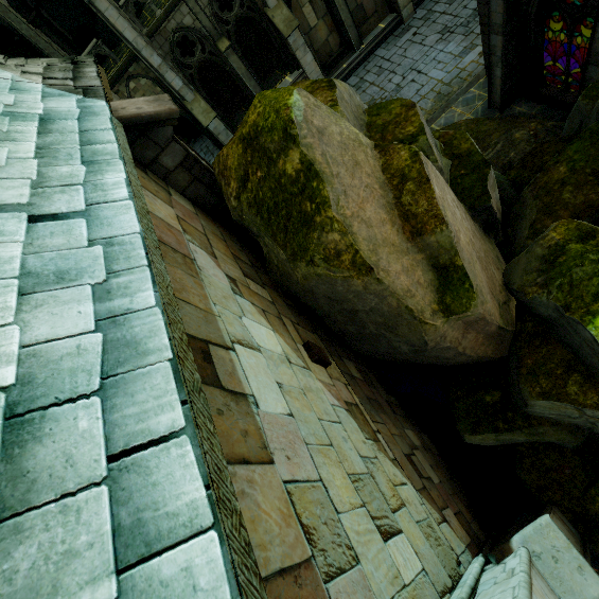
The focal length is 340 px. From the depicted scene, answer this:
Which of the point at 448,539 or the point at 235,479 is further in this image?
the point at 448,539

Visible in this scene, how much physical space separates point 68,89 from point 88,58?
5.82 feet

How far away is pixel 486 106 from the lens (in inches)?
571

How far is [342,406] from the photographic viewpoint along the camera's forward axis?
4.98m

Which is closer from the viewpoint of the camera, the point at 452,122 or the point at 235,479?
the point at 235,479

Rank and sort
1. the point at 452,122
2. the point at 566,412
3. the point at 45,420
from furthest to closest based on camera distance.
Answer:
the point at 452,122 > the point at 566,412 > the point at 45,420

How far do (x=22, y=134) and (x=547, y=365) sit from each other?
758 centimetres

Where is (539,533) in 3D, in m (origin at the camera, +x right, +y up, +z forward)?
(2.95, -2.90, 4.36)

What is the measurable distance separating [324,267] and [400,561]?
128 inches

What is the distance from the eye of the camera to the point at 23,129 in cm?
363

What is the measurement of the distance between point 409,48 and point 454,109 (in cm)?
627

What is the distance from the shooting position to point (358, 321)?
5323 mm

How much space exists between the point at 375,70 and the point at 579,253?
19.5m

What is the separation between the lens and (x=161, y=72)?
53.4 ft

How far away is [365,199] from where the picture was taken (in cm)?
464

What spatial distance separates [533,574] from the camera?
3.71 metres

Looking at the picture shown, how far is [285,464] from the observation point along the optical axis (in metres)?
2.80

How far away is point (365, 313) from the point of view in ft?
16.7

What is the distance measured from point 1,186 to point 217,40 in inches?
731

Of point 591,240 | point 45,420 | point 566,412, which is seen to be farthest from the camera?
point 566,412

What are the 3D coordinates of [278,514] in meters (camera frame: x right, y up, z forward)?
(-0.15, -1.47, 2.33)

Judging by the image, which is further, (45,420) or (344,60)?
(344,60)

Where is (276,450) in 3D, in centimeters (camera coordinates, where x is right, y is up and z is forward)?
(-20, -126, 284)
